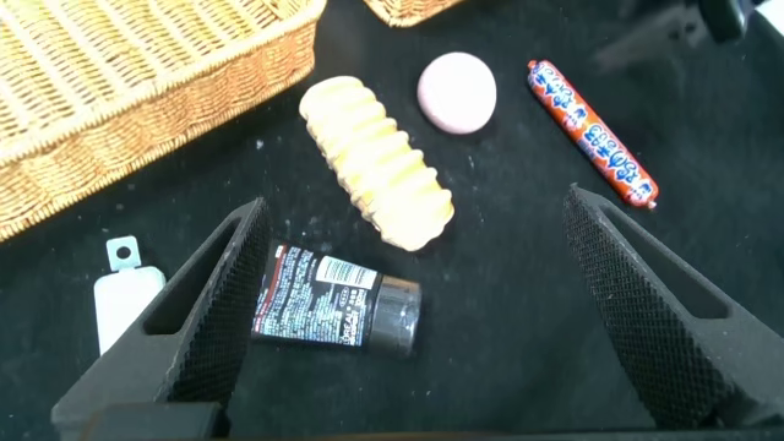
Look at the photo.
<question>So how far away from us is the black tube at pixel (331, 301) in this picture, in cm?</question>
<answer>approximately 23.8 centimeters</answer>
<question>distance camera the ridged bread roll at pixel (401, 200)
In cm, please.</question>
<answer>approximately 27.6 centimeters</answer>
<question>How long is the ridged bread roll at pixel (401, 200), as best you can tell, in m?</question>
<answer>approximately 0.143 meters</answer>
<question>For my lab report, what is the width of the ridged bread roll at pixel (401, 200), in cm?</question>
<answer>approximately 6.2 centimeters</answer>
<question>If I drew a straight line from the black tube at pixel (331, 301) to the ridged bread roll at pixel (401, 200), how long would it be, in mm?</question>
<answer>approximately 86 millimeters</answer>
